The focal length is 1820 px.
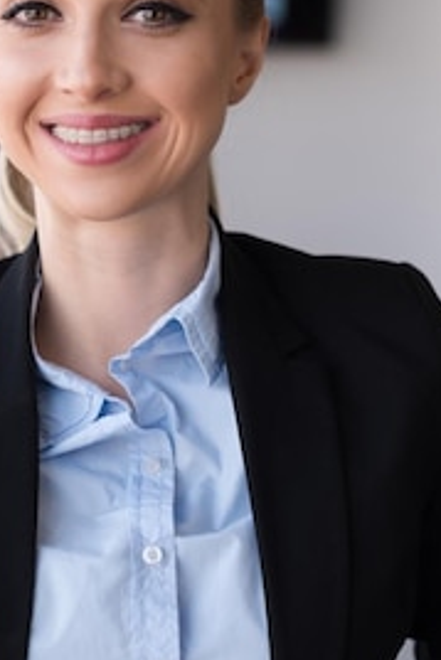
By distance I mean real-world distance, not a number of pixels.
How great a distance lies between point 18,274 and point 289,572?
26cm

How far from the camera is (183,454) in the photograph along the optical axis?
1.13 meters

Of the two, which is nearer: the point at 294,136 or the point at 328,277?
the point at 328,277

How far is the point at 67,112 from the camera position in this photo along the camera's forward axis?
1114 millimetres

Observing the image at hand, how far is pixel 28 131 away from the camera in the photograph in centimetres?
114

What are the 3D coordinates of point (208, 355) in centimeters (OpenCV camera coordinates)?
(-1, 2, 116)

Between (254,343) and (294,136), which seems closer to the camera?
(254,343)

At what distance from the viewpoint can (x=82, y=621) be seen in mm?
1072

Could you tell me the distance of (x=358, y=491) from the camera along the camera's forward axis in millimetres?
1102

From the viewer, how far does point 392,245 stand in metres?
5.15

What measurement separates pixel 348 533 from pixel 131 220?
0.79 feet

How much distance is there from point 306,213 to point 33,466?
4.01 meters

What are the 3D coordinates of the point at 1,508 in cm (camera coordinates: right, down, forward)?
(-13, 11, 108)

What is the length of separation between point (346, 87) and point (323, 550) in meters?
4.06

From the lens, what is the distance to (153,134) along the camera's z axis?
112cm

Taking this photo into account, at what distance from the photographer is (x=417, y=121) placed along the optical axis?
5.10m

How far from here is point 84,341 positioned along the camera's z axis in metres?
1.17

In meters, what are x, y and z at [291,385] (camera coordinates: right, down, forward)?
(0.04, 0.03, 1.13)

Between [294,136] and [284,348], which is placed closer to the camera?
[284,348]

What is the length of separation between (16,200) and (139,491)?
0.99 feet

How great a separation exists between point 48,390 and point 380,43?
4.05m
